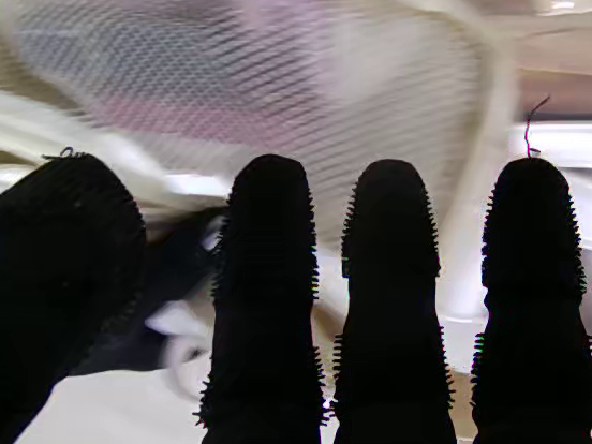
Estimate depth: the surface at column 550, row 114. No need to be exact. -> 48 cm or so.
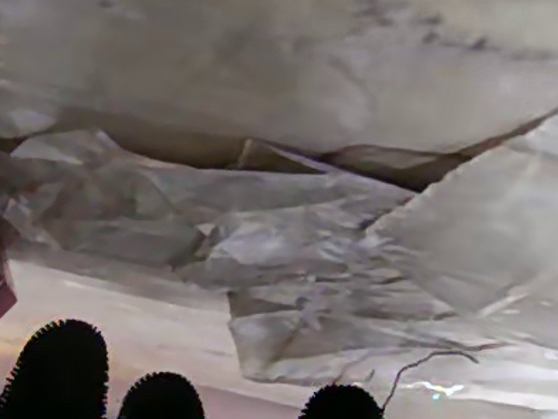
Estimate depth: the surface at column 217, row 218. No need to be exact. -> 10 cm or so.
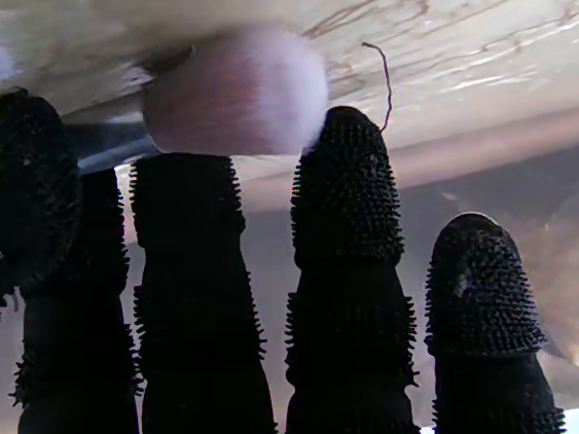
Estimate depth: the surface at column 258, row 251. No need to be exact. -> 48 cm or so.
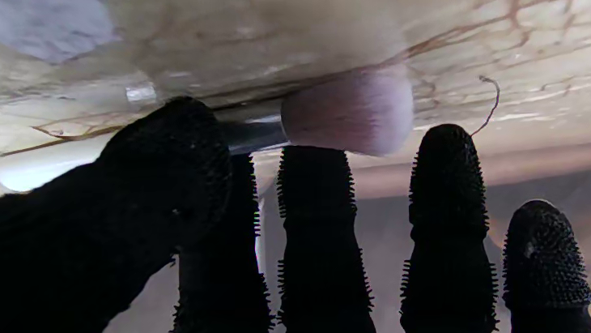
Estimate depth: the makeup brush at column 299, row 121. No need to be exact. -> 10 cm or so.
